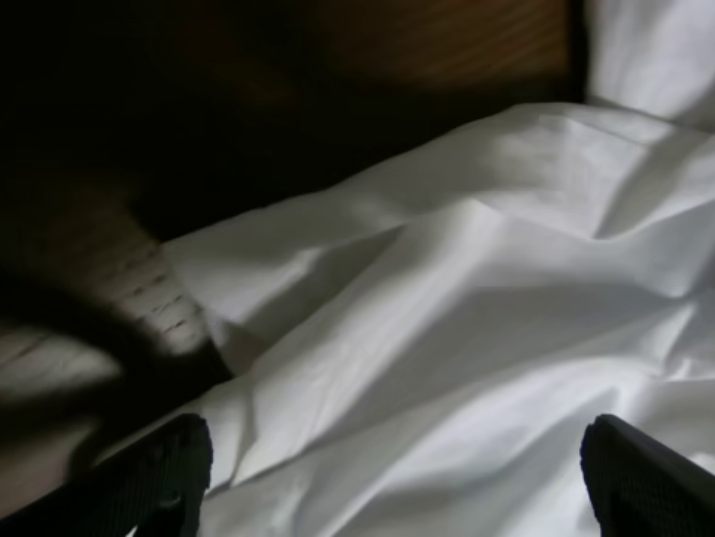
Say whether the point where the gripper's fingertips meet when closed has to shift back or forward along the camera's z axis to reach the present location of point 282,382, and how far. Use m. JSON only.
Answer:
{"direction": "forward", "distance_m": 0.018}

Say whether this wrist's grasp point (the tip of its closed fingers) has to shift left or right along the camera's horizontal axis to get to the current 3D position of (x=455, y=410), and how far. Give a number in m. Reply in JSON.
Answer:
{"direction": "right", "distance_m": 0.020}

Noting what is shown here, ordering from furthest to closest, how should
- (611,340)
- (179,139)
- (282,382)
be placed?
(611,340)
(282,382)
(179,139)

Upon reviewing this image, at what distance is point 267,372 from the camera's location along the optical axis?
11.2cm

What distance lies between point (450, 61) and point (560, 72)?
1.64 inches

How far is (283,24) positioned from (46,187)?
50 millimetres

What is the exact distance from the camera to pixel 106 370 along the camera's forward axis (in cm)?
9.8

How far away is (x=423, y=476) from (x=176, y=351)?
0.269ft

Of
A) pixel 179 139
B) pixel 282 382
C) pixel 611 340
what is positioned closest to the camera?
pixel 179 139

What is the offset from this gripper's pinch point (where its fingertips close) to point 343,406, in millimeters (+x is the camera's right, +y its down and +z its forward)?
(-11, 3, 34)

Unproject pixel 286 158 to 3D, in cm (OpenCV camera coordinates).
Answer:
(-1.4, -2.3, 10.2)

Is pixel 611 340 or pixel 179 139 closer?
pixel 179 139

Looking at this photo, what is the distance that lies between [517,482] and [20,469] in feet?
0.42

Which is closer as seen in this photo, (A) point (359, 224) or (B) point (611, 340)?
(A) point (359, 224)

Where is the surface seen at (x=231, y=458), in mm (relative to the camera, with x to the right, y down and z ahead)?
(-29, 44, 114)

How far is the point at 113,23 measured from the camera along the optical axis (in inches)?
3.17

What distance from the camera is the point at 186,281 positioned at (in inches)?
3.74

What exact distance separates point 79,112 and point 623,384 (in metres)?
0.17

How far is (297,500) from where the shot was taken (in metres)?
0.13

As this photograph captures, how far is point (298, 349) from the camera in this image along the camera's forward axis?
4.48 inches

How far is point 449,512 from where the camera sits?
146 mm

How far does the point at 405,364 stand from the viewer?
0.14m

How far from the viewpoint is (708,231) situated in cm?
15.3

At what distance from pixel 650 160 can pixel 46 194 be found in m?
0.15

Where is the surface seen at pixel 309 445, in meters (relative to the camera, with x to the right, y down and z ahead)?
(-0.012, 0.046, 0.127)

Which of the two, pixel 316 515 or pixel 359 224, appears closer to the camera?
pixel 359 224

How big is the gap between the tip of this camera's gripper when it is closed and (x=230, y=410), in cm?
3.9
